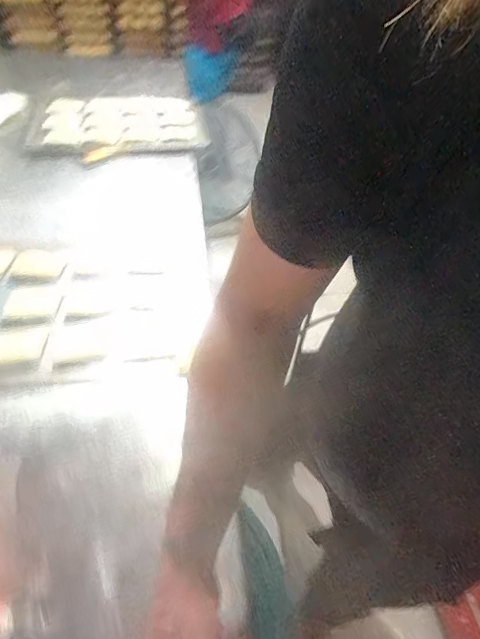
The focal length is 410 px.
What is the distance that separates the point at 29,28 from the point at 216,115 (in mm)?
654

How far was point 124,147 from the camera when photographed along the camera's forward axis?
0.92 meters

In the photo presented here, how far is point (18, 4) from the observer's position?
114.7 centimetres

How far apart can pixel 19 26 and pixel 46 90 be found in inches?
15.58

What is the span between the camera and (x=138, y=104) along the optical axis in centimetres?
101.8

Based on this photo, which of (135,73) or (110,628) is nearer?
(110,628)

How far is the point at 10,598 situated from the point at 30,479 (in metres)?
0.12

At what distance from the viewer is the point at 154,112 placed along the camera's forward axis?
98.4 centimetres

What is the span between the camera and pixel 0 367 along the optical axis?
0.57 m

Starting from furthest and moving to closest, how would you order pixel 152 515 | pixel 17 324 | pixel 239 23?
pixel 239 23, pixel 17 324, pixel 152 515

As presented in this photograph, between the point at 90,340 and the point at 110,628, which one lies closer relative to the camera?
the point at 110,628

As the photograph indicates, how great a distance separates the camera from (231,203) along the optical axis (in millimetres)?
1835

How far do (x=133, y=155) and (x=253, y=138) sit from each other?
2.743 feet

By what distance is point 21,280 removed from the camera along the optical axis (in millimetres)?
685

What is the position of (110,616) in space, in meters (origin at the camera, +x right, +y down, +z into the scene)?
(-0.130, 0.300, 0.418)

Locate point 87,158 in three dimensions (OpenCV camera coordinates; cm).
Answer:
(-32.3, -34.3, 87.9)

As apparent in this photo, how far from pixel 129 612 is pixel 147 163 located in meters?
0.82

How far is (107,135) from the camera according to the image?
91.9 cm

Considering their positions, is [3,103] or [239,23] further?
[3,103]

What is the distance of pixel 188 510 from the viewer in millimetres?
350

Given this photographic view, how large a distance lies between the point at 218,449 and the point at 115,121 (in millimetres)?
874

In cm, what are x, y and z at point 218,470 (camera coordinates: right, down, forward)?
(-1.9, 13.5, 37.1)

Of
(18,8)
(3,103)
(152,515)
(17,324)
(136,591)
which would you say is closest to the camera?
(136,591)
